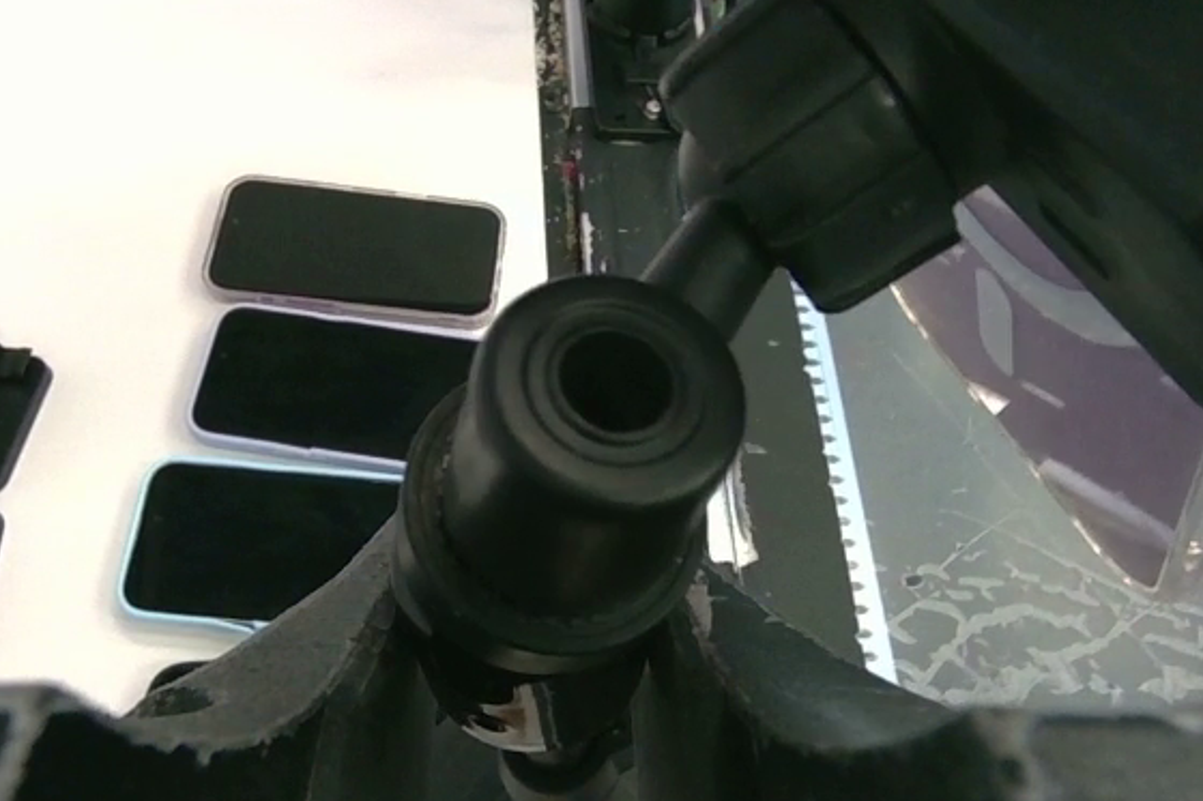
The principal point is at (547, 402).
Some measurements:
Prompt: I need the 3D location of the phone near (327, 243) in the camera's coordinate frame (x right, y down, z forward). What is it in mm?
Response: -115, -83, 486

